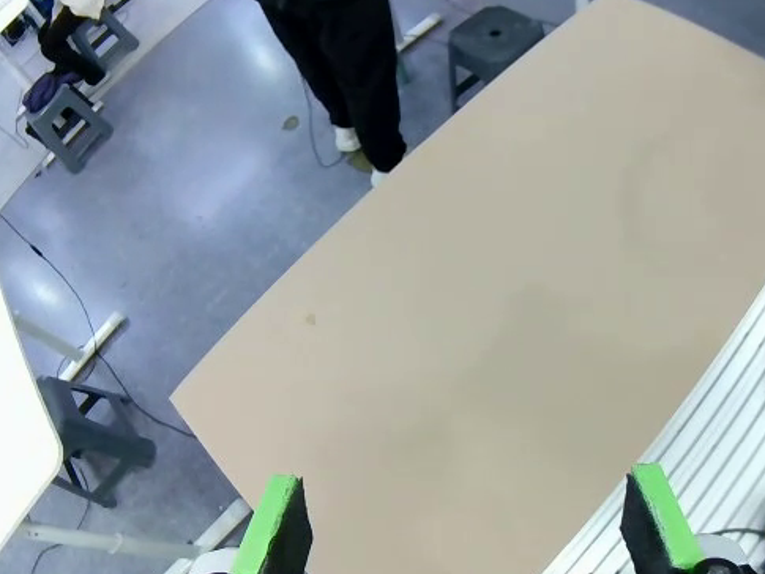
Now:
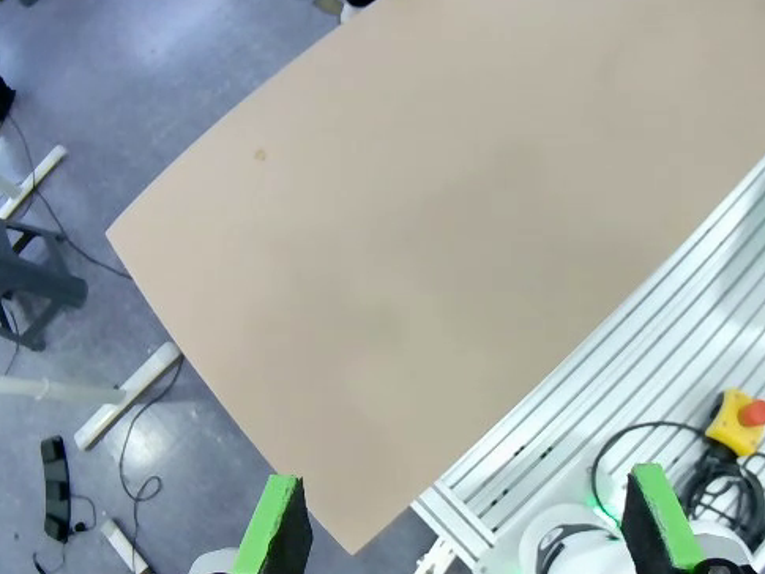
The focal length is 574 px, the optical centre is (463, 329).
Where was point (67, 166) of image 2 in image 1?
[126, 331]
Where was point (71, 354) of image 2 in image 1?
[143, 510]
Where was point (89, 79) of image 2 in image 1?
[141, 246]
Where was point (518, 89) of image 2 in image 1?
[543, 230]
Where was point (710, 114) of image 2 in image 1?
[728, 221]
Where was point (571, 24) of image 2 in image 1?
[585, 158]
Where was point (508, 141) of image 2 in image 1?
[540, 281]
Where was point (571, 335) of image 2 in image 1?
[622, 459]
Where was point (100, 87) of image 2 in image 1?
[152, 254]
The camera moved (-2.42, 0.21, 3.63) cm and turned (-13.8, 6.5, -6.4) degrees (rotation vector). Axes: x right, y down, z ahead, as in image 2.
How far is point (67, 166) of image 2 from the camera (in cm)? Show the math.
Match in image 1: (126, 331)
Lens distortion: too large to triangulate
Depth by eye ≈ 175.1 cm
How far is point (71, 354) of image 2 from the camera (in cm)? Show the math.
Match in image 1: (143, 510)
Lens distortion: too large to triangulate
Depth by eye ≈ 163.2 cm
